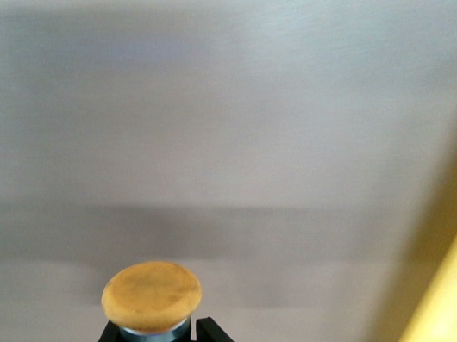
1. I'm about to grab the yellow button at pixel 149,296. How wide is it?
Maybe 0.036 metres.
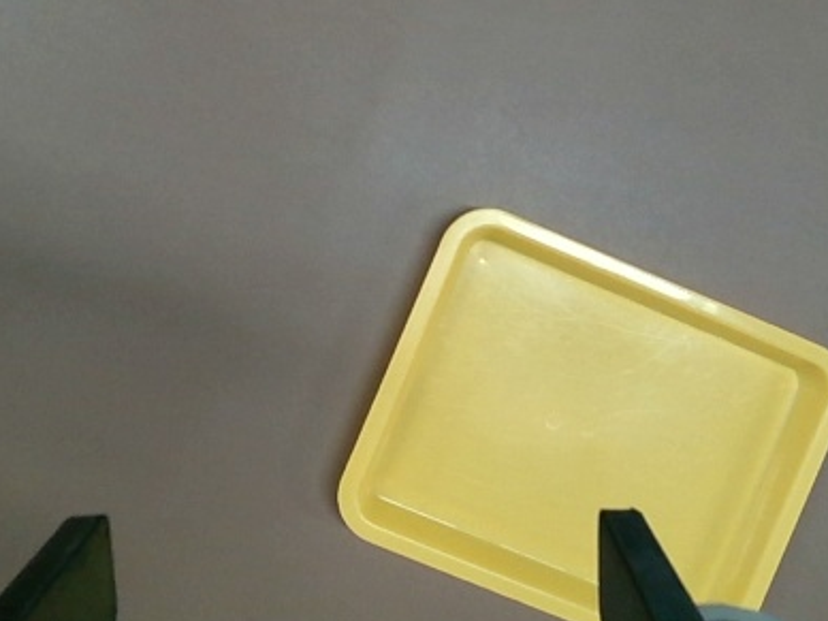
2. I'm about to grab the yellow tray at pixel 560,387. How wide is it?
Maybe 0.330 metres.
